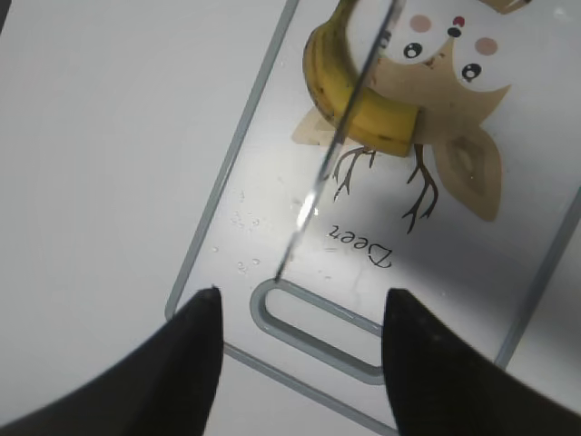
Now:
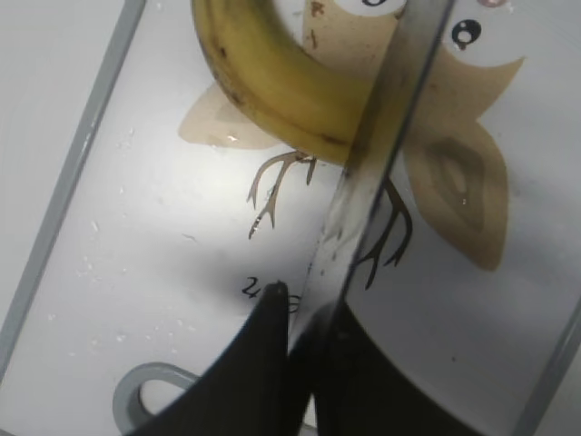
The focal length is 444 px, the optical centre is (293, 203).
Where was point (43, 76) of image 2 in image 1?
[214, 107]
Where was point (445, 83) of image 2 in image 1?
[457, 102]
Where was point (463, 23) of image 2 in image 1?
[469, 66]
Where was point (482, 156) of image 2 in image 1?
[483, 148]
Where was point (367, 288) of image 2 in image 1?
[408, 233]
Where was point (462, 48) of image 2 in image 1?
[469, 81]
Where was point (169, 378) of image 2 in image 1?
[285, 288]
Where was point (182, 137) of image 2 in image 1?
[293, 140]
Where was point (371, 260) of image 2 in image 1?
[411, 215]
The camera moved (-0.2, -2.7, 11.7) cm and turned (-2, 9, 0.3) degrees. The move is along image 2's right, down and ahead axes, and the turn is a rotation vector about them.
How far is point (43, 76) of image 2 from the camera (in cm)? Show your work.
Same point in image 1: (214, 107)
Lens distortion: small
With the camera's turn undone = (214, 107) rotated by (2, -9, -0.3) degrees = (138, 87)
Shift in x = 138 - 43 = 95 px
Pixels from centre = 138 - 293 = -155 px
Depth = (focal length * move right - pixels from centre * move ahead) / shift = (444 * (-0.2) - (-155) * 11.7) / 95 = (-88.8 - (-1813.5)) / 95 = 1724.7 / 95 = 18.2 cm
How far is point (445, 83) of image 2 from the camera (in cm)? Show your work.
Same point in image 1: (457, 102)
Lens distortion: small
With the camera's turn undone = (457, 102) rotated by (2, -9, -0.3) degrees = (382, 90)
Shift in x = 382 - 445 = -63 px
Pixels from centre = 382 - 293 = 89 px
Depth = (focal length * move right - pixels from centre * move ahead) / shift = (444 * (-0.2) - 89 * 11.7) / (-63) = (-88.8 - 1041.3) / (-63) = -1130.1 / (-63) = 17.9 cm
